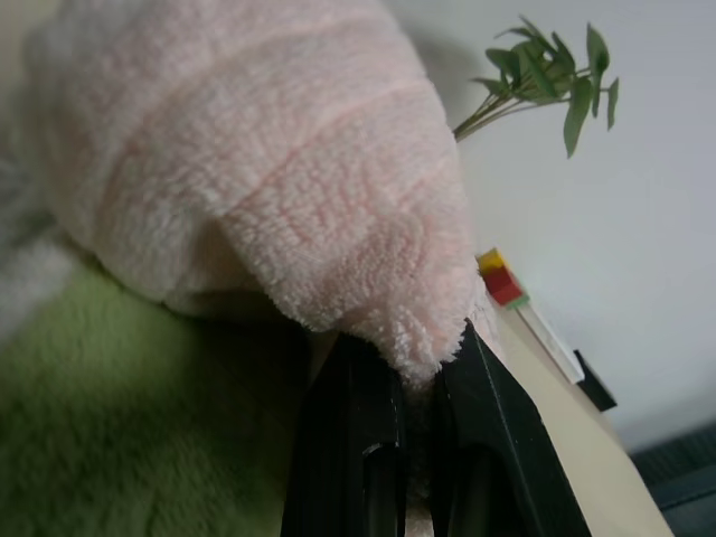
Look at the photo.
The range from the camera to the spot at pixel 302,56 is 2.5 inches.
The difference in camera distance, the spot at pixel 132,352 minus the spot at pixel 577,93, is -16.2 inches.
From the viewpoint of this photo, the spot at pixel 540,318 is 30.9 inches away.
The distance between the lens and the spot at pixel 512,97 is 20.8 inches.
